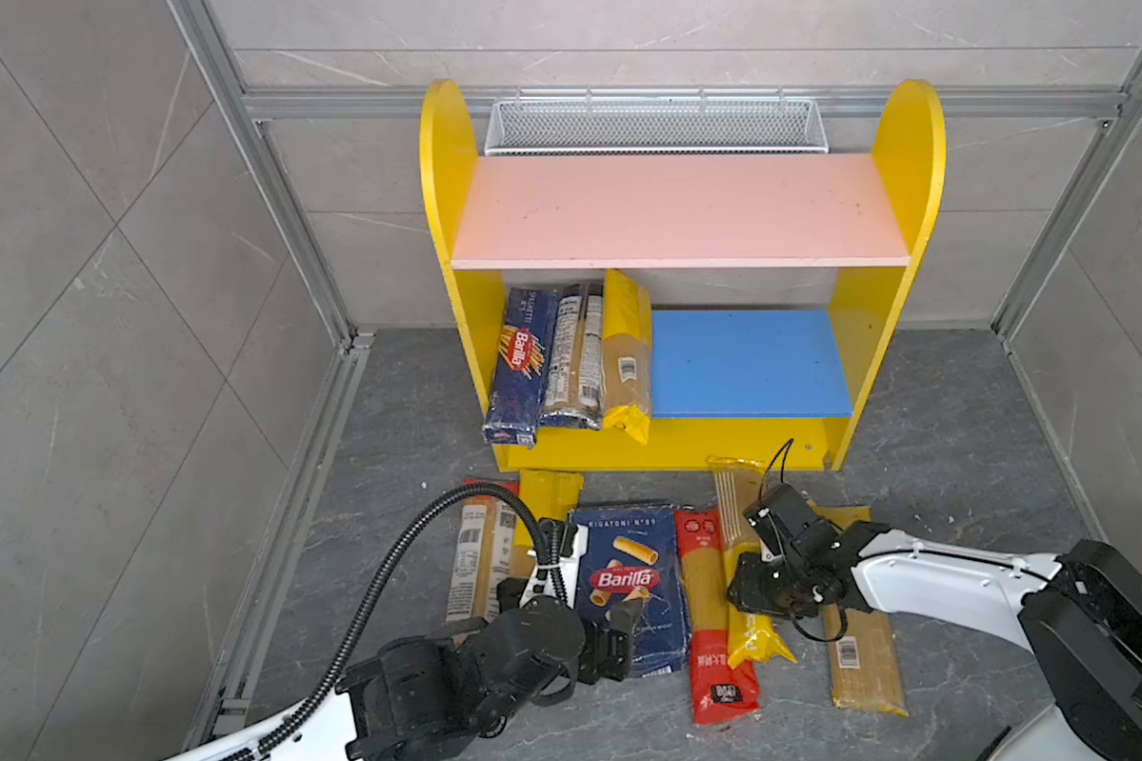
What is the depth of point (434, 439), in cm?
108.3
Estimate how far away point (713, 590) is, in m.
0.889
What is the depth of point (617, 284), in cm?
103.6
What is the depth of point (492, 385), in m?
0.912
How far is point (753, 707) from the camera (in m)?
0.823
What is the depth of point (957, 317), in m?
1.268
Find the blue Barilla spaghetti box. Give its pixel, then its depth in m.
(517, 388), 0.914 m
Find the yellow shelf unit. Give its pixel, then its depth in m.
(805, 263), 0.738 m
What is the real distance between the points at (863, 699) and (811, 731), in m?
0.071
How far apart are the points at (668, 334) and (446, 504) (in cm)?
56.1
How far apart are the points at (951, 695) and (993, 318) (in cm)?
70.5
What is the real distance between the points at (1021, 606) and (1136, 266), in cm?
71.9
